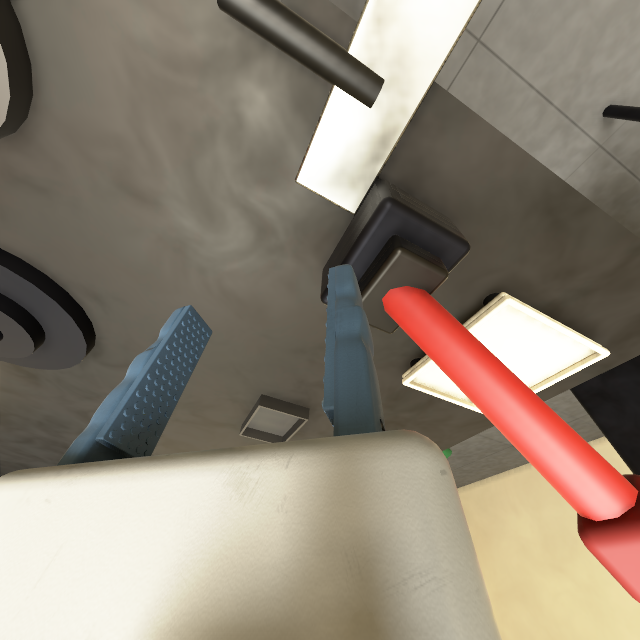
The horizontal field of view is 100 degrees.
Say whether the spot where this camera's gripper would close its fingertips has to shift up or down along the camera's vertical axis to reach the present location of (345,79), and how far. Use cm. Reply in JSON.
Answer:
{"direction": "up", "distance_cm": 11.4}

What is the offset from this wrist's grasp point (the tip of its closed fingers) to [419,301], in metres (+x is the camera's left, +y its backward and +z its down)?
(-0.053, -0.026, 0.006)

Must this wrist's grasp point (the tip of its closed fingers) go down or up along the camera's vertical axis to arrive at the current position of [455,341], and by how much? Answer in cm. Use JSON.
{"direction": "down", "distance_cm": 2.9}

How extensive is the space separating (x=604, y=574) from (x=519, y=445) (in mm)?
2819

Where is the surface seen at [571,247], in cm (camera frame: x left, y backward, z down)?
(-20.5, -21.9, -5.9)

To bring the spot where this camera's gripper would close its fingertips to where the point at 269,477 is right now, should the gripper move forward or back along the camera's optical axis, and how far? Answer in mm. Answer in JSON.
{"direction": "back", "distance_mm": 83}

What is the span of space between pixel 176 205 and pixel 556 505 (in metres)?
3.07

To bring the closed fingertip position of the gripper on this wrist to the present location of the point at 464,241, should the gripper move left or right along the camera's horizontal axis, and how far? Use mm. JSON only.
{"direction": "right", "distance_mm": 85}

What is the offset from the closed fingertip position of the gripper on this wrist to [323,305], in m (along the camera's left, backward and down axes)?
(0.003, -0.136, 0.002)

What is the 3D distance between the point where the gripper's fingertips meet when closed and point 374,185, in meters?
0.09

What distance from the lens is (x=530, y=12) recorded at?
0.64m

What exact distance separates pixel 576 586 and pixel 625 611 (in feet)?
0.78

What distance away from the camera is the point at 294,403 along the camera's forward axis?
15.65 inches

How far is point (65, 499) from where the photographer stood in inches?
2.52

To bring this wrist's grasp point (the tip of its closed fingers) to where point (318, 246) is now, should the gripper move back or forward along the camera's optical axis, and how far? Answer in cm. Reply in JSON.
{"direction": "forward", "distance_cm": 9.3}

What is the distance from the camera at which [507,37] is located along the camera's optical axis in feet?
2.20

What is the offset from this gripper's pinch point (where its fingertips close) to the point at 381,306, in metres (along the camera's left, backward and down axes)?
(-0.034, -0.042, 0.008)

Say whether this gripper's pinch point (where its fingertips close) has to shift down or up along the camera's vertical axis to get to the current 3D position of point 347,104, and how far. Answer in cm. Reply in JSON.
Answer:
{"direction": "up", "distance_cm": 10.9}

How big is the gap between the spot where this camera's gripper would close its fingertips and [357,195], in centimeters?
9.1

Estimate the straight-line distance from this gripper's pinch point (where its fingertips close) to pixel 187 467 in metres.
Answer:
0.10
